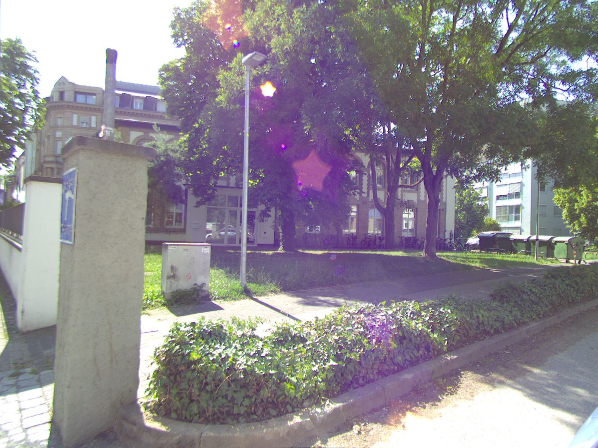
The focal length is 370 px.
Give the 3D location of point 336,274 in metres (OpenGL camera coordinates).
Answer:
(0.96, -1.22, -9.26)

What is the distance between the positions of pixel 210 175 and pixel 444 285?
15236 mm

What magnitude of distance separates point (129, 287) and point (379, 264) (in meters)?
8.35

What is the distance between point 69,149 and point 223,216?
2211cm

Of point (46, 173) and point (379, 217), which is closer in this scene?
point (379, 217)

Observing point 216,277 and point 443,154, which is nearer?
point 216,277

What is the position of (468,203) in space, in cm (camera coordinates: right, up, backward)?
(1993, 235, -4272)

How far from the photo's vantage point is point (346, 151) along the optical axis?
56.8 ft

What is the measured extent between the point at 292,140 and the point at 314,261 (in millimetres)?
4175

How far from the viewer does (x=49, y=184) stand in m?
49.1

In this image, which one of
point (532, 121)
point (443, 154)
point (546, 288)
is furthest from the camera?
point (443, 154)

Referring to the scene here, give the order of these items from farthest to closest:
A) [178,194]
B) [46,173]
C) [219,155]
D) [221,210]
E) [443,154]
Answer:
1. [46,173]
2. [221,210]
3. [178,194]
4. [219,155]
5. [443,154]

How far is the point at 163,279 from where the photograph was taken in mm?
6691

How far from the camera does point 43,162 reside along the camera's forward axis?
47983 mm

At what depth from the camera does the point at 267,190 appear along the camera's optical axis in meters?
15.4

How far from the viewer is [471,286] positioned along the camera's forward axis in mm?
8691

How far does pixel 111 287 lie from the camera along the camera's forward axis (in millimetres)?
7003

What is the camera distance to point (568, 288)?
6.76 m

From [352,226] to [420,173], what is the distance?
16.6 meters

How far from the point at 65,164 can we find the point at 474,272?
1647 inches

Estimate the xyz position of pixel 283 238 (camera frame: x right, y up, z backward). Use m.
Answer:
(-0.81, -0.71, -19.57)

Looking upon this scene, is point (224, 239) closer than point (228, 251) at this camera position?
No

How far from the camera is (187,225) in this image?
77.8ft
